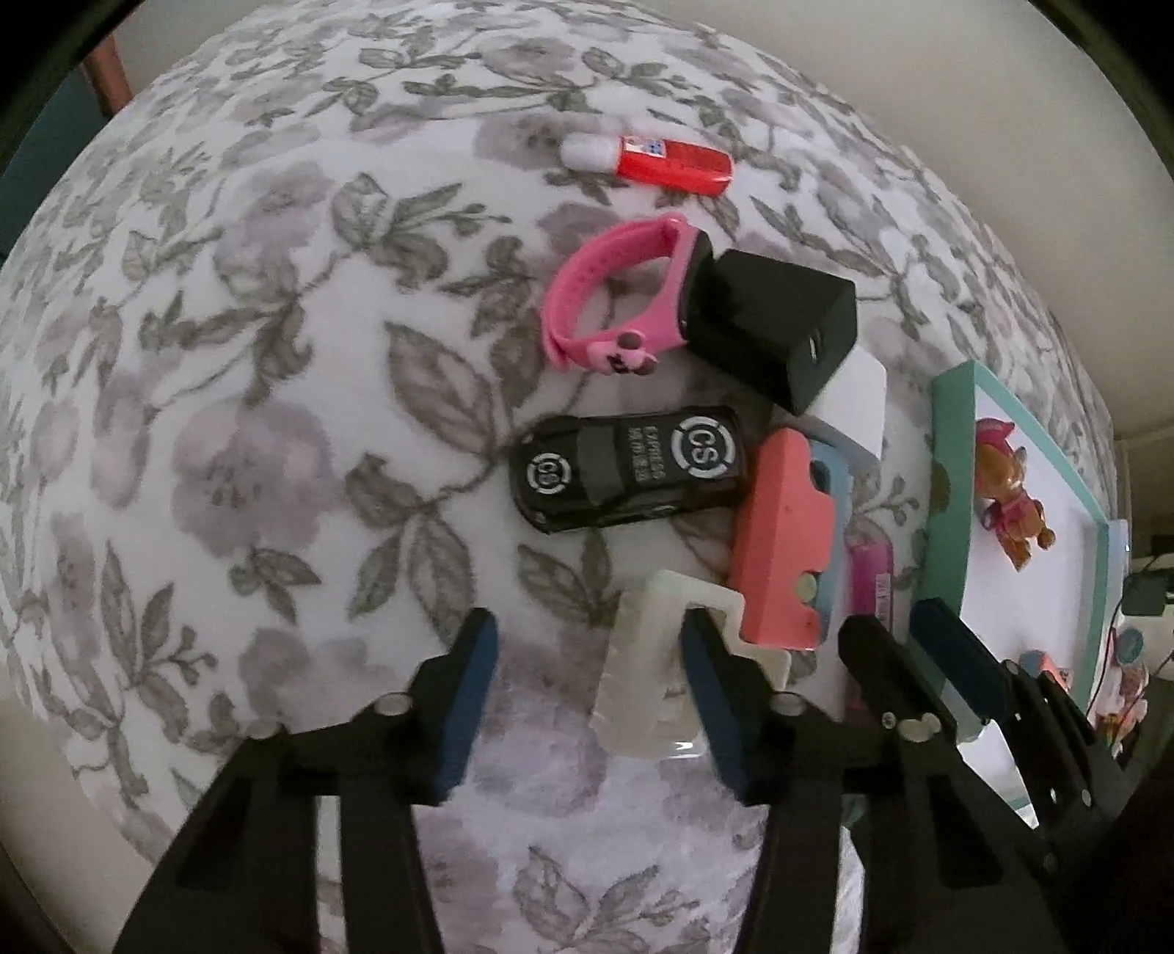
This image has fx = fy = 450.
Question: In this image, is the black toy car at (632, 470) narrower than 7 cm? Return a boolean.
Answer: true

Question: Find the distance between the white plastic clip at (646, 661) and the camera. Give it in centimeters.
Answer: 10.8

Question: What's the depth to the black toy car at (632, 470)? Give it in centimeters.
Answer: 11.7

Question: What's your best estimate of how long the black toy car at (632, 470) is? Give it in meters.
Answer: 0.068

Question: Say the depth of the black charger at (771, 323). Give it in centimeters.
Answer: 11.3

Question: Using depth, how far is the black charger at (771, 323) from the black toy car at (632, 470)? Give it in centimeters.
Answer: 5.9

